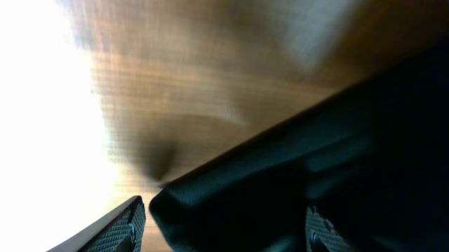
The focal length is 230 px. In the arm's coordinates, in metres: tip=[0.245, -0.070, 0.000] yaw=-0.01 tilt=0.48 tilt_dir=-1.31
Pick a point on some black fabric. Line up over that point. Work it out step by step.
Black fabric: pixel (351, 158)
Going straight down, the gripper lands at: (220, 191)
Offset right in the picture ~ 0.054 m
Offset up in the picture ~ 0.016 m
Picture right, in the arm's axes = (cos(yaw), sin(yaw)) = (cos(-0.01), sin(-0.01)) = (1.000, -0.010)
Picture up, in the arm's axes = (-sin(yaw), cos(yaw)) = (0.010, 1.000)
Move = offset right * picture right + offset up * picture up = 0.054 * (1.000, -0.010) + 0.016 * (0.010, 1.000) = (0.054, 0.015) m
Target = tip + move = (0.245, -0.070) + (0.054, 0.015) = (0.299, -0.055) m
Length of the move = sqrt(0.054**2 + 0.015**2) = 0.056 m
Lined up already (within 0.02 m)? 0.056 >= 0.02, so no
